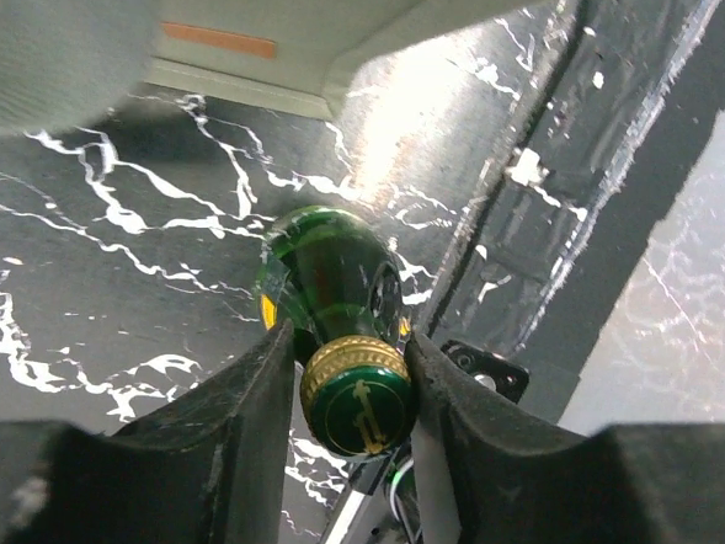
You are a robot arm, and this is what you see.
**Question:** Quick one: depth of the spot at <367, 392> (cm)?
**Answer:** That's 11.5 cm.

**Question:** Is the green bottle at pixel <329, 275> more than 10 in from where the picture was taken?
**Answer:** No

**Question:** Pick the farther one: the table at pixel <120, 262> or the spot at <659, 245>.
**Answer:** The spot at <659, 245>, by depth.

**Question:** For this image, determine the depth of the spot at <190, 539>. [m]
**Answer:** Somewhere near 0.060 m.

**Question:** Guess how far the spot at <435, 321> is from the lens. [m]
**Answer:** Around 0.321 m.

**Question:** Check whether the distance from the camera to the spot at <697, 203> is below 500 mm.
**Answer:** Yes

